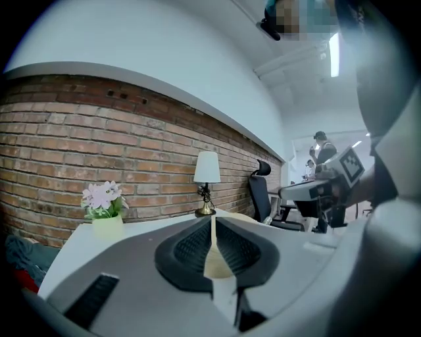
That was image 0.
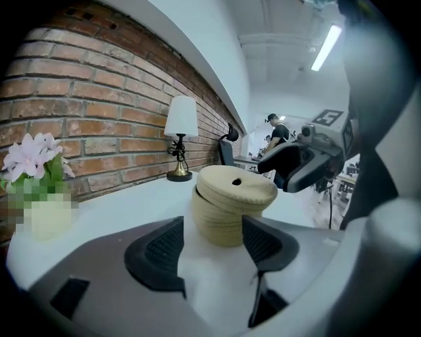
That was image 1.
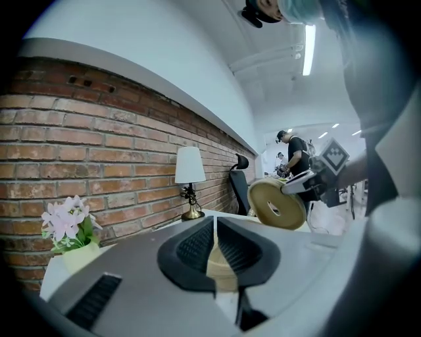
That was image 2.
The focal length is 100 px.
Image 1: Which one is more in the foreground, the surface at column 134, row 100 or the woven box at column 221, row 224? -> The woven box at column 221, row 224.
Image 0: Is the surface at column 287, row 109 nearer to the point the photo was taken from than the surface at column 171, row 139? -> no
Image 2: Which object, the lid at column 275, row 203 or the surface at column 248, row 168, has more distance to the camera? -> The surface at column 248, row 168 lies farther out.
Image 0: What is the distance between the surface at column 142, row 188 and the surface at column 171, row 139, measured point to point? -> I get 31.7 cm.
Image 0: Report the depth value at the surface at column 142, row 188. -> The surface at column 142, row 188 sits about 43.5 cm away.
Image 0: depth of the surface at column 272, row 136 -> The camera is 146.2 cm from the surface at column 272, row 136.
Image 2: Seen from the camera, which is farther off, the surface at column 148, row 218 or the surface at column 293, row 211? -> Probably the surface at column 148, row 218.
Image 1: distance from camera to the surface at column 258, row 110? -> 246.1 cm or so.
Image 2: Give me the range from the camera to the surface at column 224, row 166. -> I'd say 107.4 cm.
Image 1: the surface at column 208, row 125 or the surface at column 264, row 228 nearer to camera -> The surface at column 264, row 228 is the nearer one.
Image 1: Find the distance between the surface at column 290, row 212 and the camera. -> 26.2 cm.
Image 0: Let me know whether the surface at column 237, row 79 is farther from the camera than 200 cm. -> no
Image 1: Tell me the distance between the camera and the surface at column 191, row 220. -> It's roughly 22.1 cm from the lens.
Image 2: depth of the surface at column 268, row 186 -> Looks like 27.4 cm.
